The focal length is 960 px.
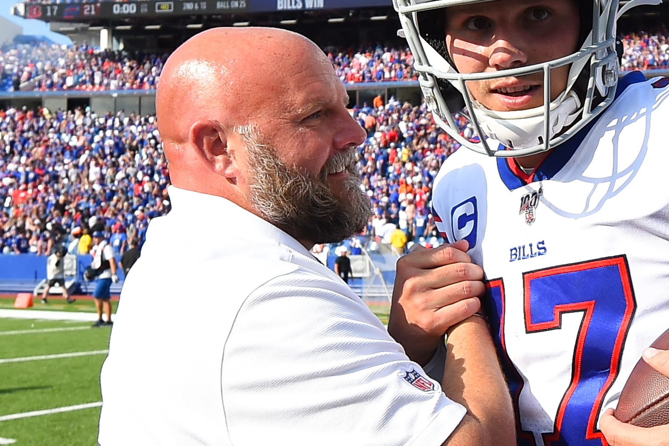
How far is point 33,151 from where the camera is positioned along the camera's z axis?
104 ft

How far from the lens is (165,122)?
1931 mm

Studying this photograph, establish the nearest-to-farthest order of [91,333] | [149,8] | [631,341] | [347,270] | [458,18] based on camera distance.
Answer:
1. [631,341]
2. [458,18]
3. [91,333]
4. [347,270]
5. [149,8]

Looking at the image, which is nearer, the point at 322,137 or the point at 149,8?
the point at 322,137

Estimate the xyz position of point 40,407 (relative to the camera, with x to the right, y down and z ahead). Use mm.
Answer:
(-2544, 1610, 8494)

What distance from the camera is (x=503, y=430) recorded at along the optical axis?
4.88 feet

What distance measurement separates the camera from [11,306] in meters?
20.1

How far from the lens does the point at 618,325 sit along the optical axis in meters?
1.55

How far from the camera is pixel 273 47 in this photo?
6.13 feet

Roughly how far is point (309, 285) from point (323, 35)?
3301cm

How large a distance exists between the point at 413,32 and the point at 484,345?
26.2 inches

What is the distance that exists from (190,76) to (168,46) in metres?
36.2

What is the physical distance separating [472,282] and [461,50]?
0.45m

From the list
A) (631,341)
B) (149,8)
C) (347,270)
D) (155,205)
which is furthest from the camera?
(149,8)

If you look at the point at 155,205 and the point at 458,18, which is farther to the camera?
the point at 155,205

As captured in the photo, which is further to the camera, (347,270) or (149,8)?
(149,8)

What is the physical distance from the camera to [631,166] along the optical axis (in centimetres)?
160

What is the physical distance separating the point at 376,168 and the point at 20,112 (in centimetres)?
1431

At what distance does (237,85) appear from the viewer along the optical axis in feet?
6.04

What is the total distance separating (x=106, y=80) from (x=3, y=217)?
761 centimetres

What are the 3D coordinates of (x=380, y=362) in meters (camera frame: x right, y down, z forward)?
(0.07, 0.22, 1.48)

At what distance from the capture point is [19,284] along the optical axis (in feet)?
79.6

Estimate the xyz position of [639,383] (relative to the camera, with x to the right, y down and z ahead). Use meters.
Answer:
(0.47, 0.25, 1.44)
